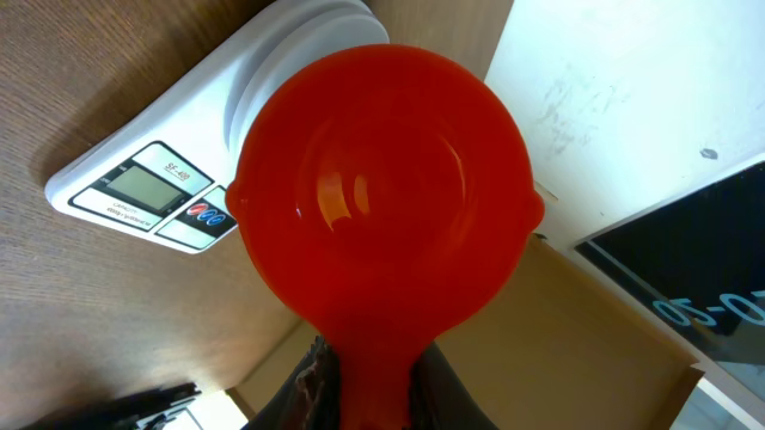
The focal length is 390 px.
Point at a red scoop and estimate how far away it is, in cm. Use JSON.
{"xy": [386, 207], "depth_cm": 8.9}
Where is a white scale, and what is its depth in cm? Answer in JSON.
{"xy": [145, 184], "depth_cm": 22.2}
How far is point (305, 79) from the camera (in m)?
0.087
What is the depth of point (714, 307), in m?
0.847
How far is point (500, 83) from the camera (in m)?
0.703
